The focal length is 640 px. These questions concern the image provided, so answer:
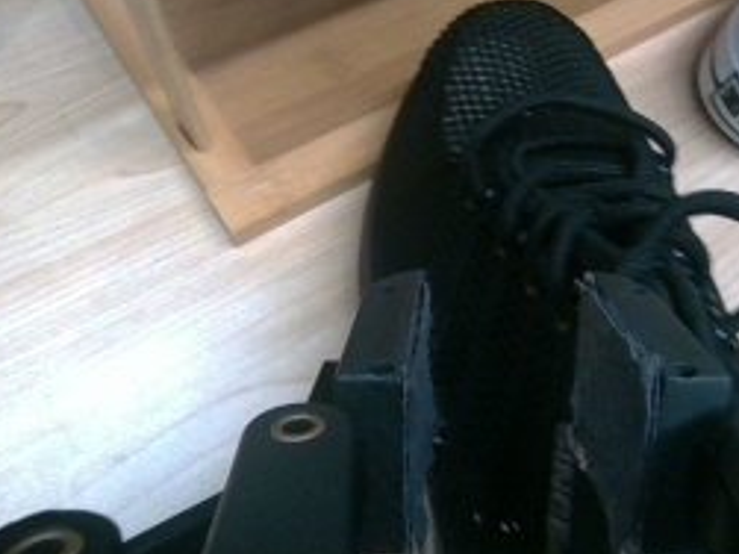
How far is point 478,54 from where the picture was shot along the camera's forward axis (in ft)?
0.65

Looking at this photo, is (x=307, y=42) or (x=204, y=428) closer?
(x=204, y=428)

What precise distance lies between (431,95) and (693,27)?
166mm

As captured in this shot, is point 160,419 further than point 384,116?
No

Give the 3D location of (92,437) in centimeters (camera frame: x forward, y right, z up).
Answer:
(20.7, -8.5, -5.0)

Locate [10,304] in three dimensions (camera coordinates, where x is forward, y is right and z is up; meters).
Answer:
(0.228, -0.119, -0.010)

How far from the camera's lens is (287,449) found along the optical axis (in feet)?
0.23

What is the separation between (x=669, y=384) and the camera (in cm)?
7.0

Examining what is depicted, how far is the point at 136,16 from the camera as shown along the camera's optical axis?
19.6 centimetres

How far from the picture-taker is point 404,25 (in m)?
0.28

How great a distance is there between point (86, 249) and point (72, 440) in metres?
0.07

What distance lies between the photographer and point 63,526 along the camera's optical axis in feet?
0.21

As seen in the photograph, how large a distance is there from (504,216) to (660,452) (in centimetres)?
9.1

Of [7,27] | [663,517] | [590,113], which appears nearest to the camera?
[663,517]

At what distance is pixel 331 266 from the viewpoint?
23.2cm

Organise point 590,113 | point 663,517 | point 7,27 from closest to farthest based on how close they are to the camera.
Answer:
point 663,517 → point 590,113 → point 7,27

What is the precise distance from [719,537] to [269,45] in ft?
0.83

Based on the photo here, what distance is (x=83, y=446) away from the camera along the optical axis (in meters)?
0.21

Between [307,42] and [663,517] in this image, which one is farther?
[307,42]

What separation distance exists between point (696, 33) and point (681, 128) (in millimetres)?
58

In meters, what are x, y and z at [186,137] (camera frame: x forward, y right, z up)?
(0.242, -0.064, 0.050)

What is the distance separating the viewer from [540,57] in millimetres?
197

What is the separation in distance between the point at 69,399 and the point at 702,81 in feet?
0.87
